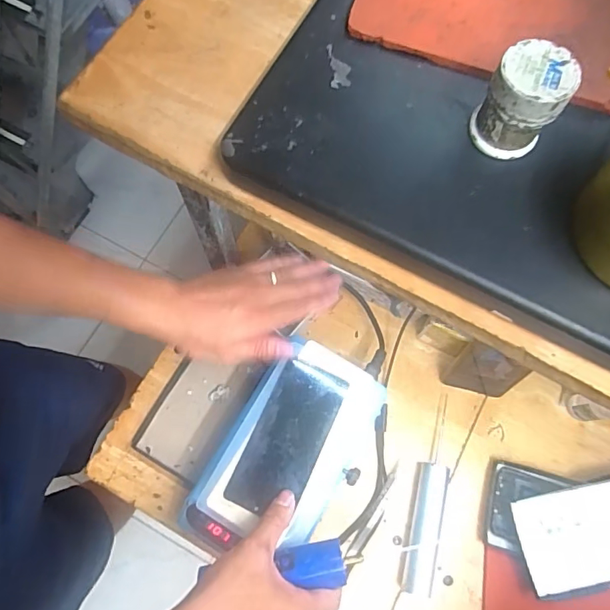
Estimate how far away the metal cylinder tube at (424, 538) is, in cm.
56.9
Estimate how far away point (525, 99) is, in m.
0.210
